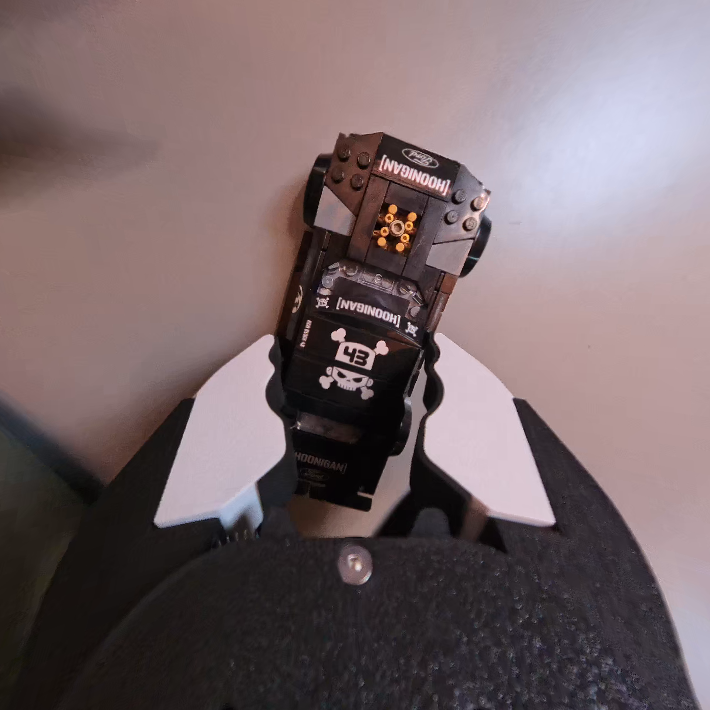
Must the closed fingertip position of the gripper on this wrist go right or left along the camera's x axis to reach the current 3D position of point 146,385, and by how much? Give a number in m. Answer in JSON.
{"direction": "left", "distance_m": 0.114}

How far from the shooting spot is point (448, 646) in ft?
0.135

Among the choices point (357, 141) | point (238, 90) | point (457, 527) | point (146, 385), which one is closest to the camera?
point (457, 527)

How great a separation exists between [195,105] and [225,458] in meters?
0.156

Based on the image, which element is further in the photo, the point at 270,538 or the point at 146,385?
the point at 146,385

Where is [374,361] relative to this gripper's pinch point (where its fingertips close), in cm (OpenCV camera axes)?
(0.8, 1.1, -2.4)

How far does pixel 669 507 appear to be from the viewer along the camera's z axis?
191 mm

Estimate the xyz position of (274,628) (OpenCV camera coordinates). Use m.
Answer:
(-0.011, 0.039, 0.043)

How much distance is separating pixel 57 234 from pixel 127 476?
5.81 inches

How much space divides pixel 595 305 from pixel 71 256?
0.270m

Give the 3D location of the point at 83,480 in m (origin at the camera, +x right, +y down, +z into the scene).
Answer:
(-0.160, 0.074, 0.175)

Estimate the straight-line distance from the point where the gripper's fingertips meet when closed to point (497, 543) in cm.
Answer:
10.1

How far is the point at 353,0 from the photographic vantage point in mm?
127

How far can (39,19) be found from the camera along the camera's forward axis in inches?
4.92

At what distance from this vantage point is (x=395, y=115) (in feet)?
0.450

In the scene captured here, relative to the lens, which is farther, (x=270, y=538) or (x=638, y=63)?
(x=638, y=63)

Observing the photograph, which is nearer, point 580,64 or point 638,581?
point 638,581

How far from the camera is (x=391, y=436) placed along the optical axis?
13.2 centimetres

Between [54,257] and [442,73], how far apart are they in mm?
203

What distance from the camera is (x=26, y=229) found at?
0.143 metres

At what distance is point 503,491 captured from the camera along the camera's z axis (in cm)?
6.5

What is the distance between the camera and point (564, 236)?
0.151 metres

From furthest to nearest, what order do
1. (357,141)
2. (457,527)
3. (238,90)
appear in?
(238,90) > (357,141) > (457,527)

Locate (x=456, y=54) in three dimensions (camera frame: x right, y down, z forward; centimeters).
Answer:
(4.5, -13.3, 13.2)

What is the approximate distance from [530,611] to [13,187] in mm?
238

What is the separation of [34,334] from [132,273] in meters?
0.063

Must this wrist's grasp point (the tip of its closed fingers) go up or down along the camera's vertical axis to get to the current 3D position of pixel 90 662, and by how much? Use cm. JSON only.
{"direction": "down", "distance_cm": 5.0}
